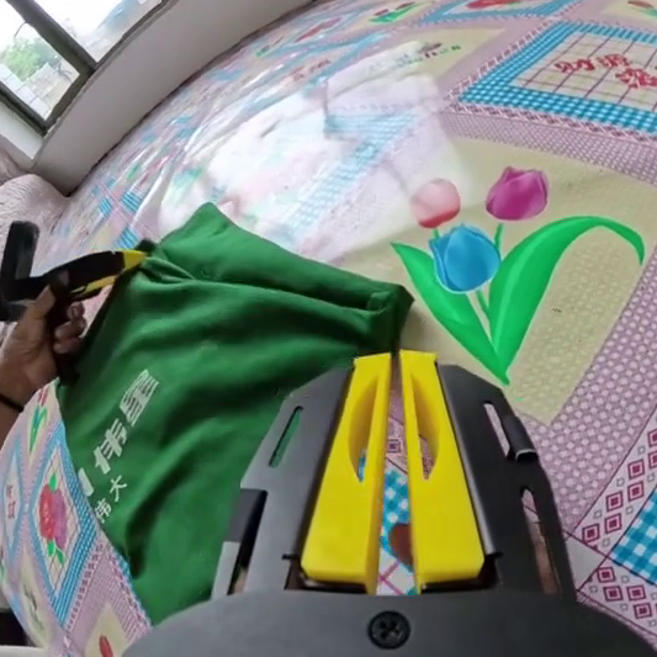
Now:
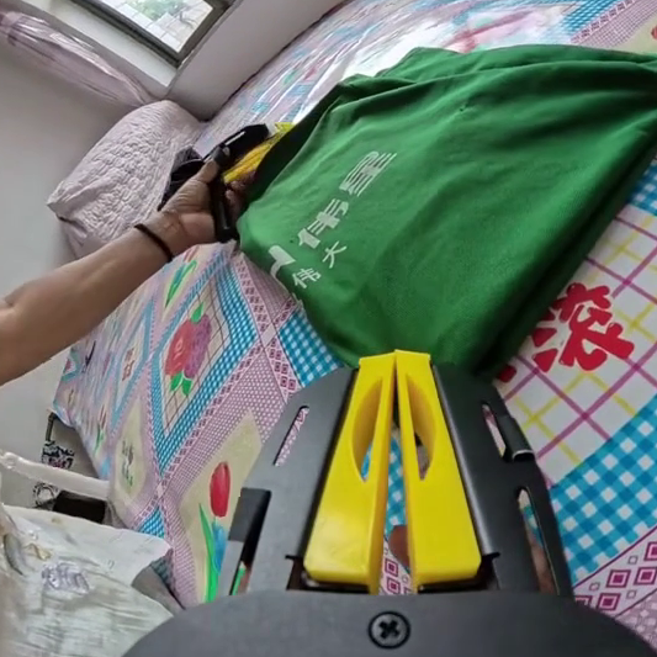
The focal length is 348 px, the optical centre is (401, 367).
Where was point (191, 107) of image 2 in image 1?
[55, 180]
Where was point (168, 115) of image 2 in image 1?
[32, 191]
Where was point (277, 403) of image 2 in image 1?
[130, 596]
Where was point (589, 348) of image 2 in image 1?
hidden
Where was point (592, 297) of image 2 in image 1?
hidden
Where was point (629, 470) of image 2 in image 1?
out of view
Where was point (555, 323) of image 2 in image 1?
hidden
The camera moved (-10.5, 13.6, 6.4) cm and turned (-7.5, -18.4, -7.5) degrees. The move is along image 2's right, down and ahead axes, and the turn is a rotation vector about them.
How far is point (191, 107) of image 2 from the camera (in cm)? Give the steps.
In image 1: (55, 180)
Lens distortion: too large to triangulate
Estimated depth: about 168.2 cm
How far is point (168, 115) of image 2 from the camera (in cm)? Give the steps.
In image 1: (32, 191)
Lens distortion: too large to triangulate
Estimated depth: about 156.0 cm
